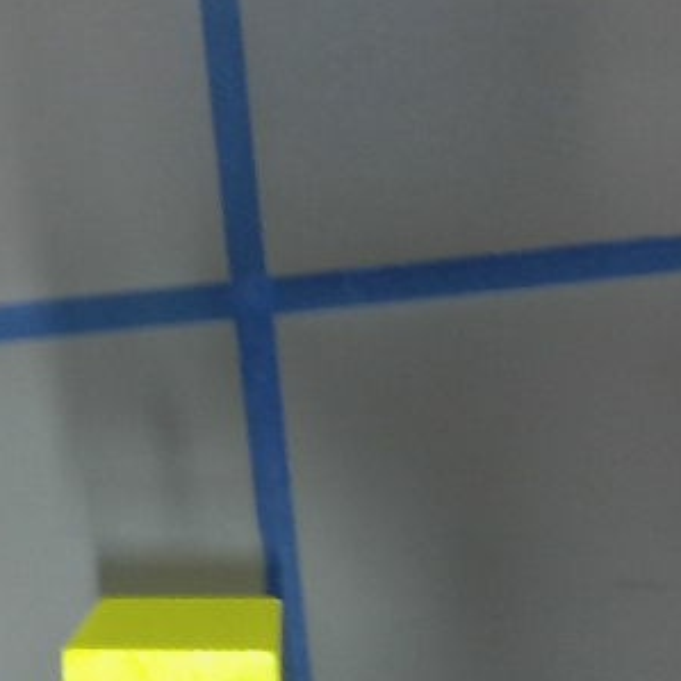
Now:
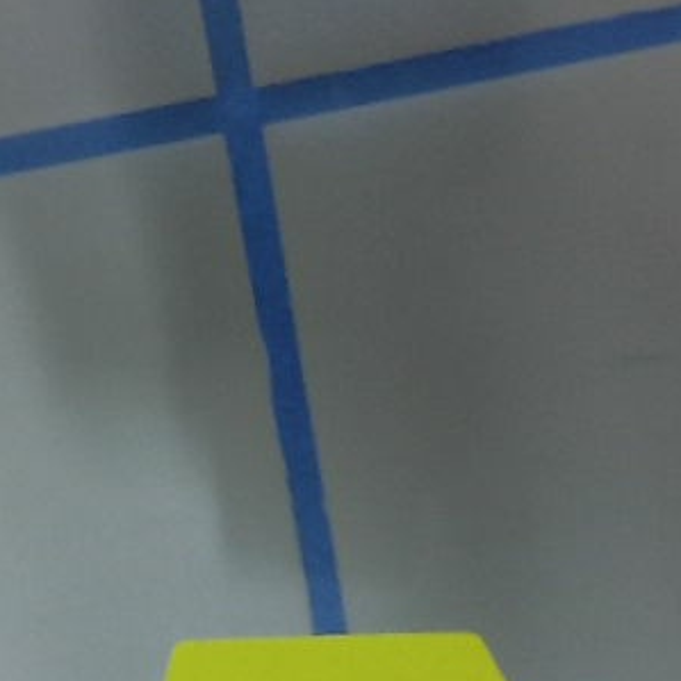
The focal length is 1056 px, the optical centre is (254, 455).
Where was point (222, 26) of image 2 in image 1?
[241, 216]
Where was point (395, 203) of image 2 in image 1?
[399, 403]
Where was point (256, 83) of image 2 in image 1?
[270, 273]
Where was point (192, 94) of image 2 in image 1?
[206, 279]
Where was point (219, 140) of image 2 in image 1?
[230, 325]
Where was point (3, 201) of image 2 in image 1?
[7, 367]
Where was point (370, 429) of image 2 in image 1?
[357, 625]
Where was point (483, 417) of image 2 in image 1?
[474, 623]
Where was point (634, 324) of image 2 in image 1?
[633, 543]
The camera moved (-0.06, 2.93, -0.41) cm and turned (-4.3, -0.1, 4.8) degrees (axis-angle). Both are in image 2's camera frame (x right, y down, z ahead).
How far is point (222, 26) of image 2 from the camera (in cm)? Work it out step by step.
Same point in image 1: (241, 216)
Lens distortion: small
Without the rotation = (241, 216) rotated by (4.3, 0.1, -4.8) degrees = (219, 133)
Disparity in y = 133 - 26 = 107 px
Pixels from centre = 133 - 455 = -322 px
Depth = (focal length * move down - pixels from centre * move ahead) / disparity = (1056 * 2.93 - (-322) * (-0.41)) / 107 = (3094.08 - 132.02) / 107 = 2962.06 / 107 = 27.7 cm
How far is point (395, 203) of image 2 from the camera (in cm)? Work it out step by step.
Same point in image 1: (399, 403)
Lens distortion: small
Without the rotation = (399, 403) rotated by (4.3, 0.1, -4.8) degrees = (394, 311)
Disparity in y = 311 - 203 = 108 px
Pixels from centre = 311 - 455 = -144 px
Depth = (focal length * move down - pixels from centre * move ahead) / disparity = (1056 * 2.93 - (-144) * (-0.41)) / 108 = (3094.08 - 59.04) / 108 = 3035.04 / 108 = 28.1 cm
